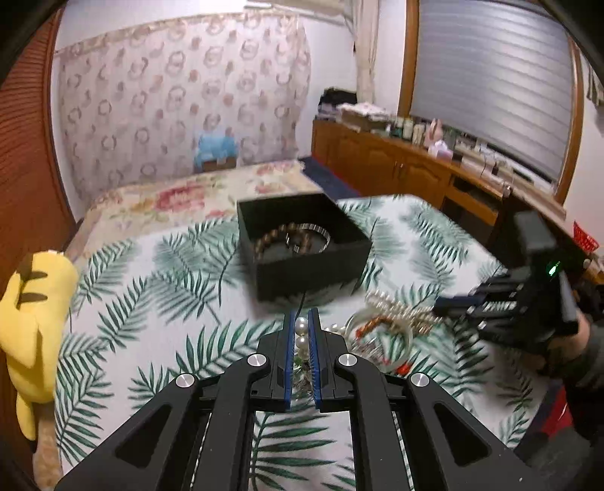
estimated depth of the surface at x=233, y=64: 4.6 feet.
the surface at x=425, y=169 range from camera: 4.0 feet.
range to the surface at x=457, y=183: 3.6 feet.
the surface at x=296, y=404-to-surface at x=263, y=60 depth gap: 4.3 feet.
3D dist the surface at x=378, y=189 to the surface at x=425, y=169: 1.5 feet.
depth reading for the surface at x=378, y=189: 5.4 feet.
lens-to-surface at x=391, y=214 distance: 1.4 feet.
